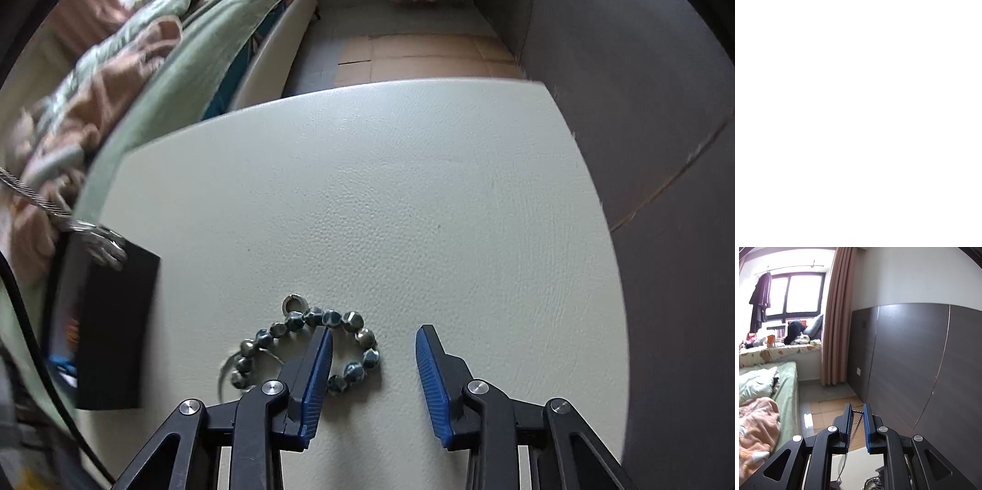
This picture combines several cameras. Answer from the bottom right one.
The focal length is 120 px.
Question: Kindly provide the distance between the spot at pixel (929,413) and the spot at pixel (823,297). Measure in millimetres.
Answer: 2574 millimetres.

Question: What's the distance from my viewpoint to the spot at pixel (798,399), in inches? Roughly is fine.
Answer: 44 inches.

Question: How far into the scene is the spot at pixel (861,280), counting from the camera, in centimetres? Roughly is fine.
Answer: 129 centimetres.

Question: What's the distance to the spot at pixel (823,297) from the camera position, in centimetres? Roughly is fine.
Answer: 202 centimetres.

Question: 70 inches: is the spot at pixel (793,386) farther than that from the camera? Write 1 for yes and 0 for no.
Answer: 0

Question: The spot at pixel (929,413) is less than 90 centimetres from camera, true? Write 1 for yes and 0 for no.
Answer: 1

